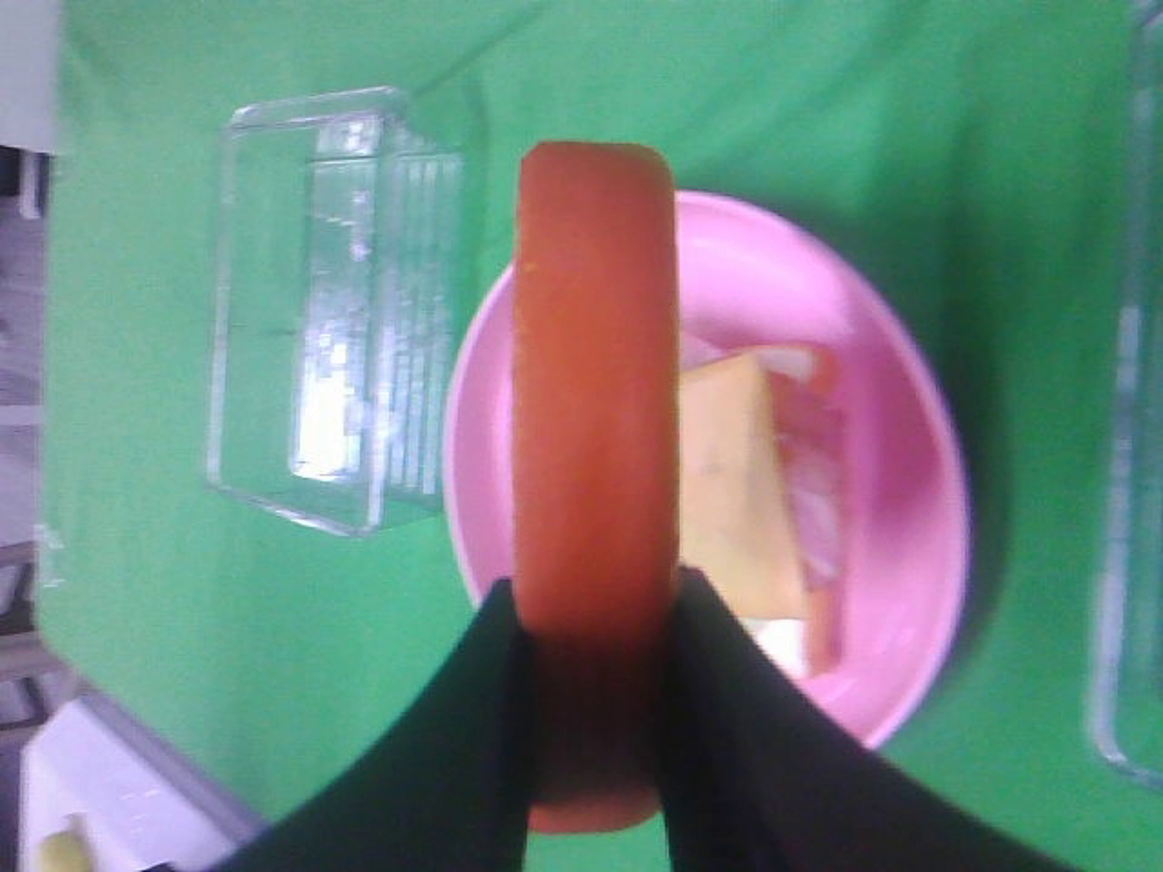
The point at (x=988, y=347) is 0.0 centimetres above the work surface.
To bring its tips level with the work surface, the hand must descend 20.2 centimetres.
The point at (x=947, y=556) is 2.9 centimetres above the work surface.
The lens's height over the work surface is 29.7 centimetres.
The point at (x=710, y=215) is 2.8 centimetres above the work surface.
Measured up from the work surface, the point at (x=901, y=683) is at 2.8 centimetres.
